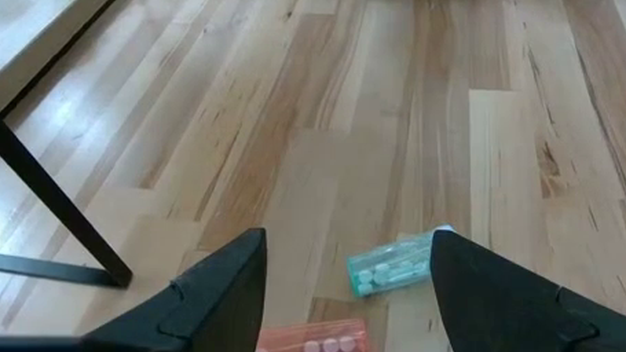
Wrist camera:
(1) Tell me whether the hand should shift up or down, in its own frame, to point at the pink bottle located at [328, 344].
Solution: It's down in the gripper's frame.
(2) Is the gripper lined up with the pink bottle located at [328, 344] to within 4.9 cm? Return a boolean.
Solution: false
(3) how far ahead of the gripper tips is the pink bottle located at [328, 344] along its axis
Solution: About 9 cm along the axis.
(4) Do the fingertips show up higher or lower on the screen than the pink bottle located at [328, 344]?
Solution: In the photo, the fingertips appear higher than the pink bottle located at [328, 344].
